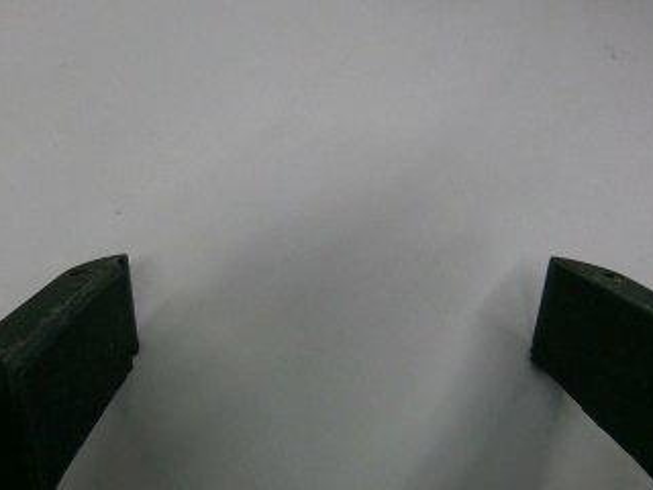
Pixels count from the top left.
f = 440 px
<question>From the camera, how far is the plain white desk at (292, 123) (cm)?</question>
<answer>13.1 centimeters</answer>
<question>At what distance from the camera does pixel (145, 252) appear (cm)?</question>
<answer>11.0 centimeters</answer>
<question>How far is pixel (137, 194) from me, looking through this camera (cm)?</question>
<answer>11.7 centimeters</answer>
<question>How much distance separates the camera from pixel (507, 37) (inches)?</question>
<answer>6.0 inches</answer>
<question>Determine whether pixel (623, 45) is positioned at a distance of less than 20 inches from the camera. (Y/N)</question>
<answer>Y</answer>
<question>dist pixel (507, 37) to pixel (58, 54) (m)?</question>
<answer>0.150 meters</answer>
